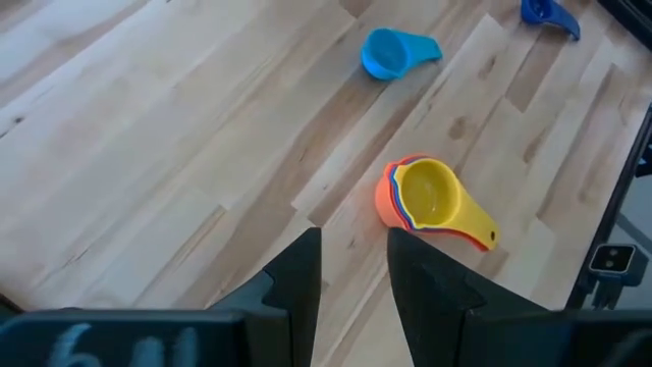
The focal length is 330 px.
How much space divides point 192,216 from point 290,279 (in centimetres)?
29.4

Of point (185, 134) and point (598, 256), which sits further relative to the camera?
point (598, 256)

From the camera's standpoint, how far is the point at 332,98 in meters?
0.401

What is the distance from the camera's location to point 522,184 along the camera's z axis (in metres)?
0.449

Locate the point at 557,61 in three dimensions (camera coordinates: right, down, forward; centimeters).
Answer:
(36.5, -19.8, 51.9)

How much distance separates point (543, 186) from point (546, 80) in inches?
6.82

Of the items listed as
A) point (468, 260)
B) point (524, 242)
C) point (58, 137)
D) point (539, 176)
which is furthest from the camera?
point (539, 176)

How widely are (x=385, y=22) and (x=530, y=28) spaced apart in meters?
0.256

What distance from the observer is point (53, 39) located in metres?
0.334

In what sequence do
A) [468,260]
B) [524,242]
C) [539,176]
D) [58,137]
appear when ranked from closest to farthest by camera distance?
[58,137] → [468,260] → [524,242] → [539,176]

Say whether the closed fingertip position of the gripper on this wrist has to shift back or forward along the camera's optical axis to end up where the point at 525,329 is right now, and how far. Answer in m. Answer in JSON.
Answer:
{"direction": "back", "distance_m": 0.065}

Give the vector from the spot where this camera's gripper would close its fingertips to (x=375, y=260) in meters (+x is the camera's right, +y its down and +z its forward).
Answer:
(0.043, 0.065, 0.263)

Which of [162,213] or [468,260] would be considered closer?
[162,213]

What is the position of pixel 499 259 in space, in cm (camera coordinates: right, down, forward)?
(21.7, 9.2, 41.5)

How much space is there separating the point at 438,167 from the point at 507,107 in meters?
0.210

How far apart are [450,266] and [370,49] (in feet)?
1.202

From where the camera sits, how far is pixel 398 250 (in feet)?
0.301

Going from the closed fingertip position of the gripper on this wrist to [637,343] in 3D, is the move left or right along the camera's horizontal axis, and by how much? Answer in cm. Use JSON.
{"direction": "right", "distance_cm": 2.4}

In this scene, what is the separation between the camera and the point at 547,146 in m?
0.476

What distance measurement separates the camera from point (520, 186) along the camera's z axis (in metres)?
0.448

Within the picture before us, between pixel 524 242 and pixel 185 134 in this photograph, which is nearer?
pixel 185 134

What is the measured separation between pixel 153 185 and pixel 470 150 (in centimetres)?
38.3

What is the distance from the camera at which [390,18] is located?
0.450 meters

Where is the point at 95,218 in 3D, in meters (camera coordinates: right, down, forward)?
(-0.222, 0.031, 0.311)

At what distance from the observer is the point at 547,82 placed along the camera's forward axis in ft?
1.652

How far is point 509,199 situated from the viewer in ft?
1.438

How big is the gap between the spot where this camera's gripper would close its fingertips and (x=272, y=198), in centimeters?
25.8
